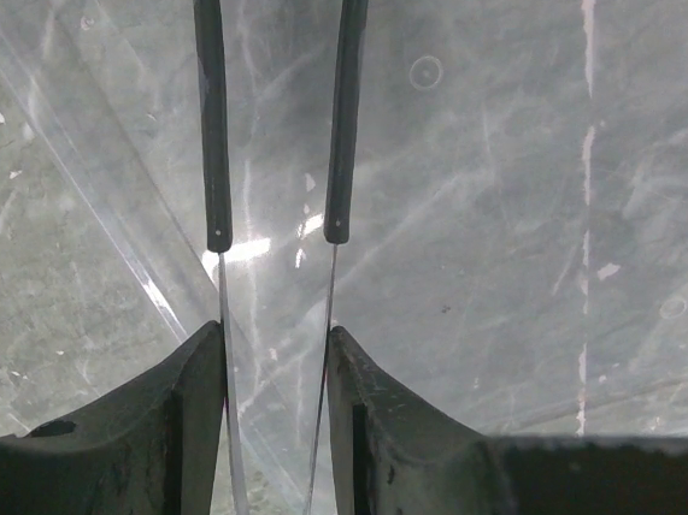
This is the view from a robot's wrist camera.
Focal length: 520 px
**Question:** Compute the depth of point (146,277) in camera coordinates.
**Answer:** 207 mm.

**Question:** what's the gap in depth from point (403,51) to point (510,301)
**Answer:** 52 mm.

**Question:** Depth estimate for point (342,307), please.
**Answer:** 221 mm.

